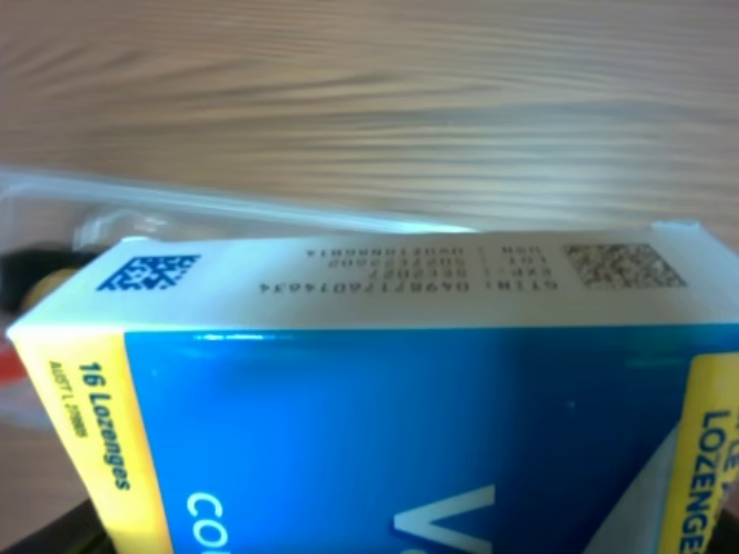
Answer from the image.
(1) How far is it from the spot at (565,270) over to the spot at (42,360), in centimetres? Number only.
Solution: 6.2
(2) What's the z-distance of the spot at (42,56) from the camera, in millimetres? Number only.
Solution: 394
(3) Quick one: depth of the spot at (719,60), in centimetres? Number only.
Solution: 27.4
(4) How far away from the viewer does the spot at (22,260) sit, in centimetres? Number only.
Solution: 31.7
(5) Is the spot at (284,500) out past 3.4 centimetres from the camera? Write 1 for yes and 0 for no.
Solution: 1
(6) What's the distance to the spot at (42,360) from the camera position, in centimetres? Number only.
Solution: 5.9
